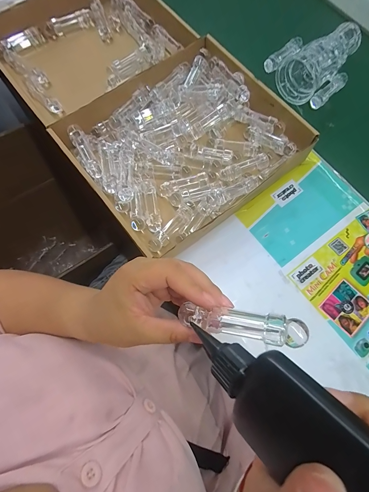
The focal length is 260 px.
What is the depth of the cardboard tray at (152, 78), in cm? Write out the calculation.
Opposite edges: (102, 200), (261, 81)
Actual span: about 31.9 cm
Apparent span = sqrt((261 - 102)^2 + (200 - 81)^2) = 199 px
Distance from the camera = focal length * actual span / apparent span = 260 * 31.9 / 199 = 41.7 cm
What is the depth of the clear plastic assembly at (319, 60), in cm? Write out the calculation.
Opposite edges: (279, 93), (361, 31)
Actual span: about 18.8 cm
Apparent span = sqrt((361 - 279)^2 + (93 - 31)^2) = 103 px
Distance from the camera = focal length * actual span / apparent span = 260 * 18.8 / 103 = 47.5 cm
